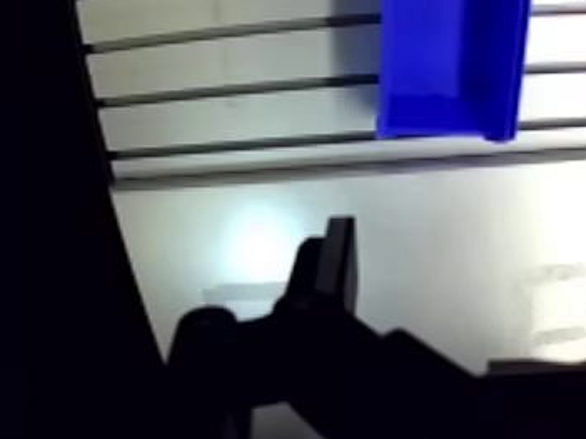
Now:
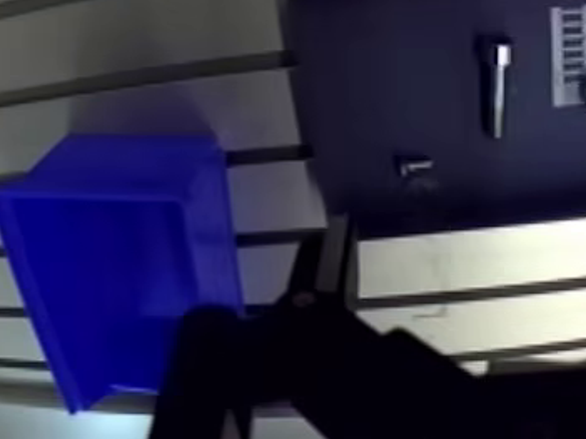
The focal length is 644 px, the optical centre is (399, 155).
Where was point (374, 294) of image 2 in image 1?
[583, 59]
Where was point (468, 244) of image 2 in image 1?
out of view
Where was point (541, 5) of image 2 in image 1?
out of view
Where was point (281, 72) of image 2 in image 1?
out of view
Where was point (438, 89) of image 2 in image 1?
out of view
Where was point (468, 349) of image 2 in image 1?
out of view
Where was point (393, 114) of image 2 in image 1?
out of view
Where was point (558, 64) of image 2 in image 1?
out of view
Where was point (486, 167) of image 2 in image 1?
out of view
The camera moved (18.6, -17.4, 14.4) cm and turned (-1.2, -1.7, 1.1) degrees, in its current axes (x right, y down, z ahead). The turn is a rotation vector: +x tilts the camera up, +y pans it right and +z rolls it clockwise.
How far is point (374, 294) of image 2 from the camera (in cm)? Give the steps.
Match in image 1: (583, 59)
Lens distortion: too large to triangulate
Depth by eye ≈ 36.5 cm
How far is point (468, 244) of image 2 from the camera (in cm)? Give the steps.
Match in image 1: out of view, so can't triangulate
Depth by eye ≈ 35.1 cm
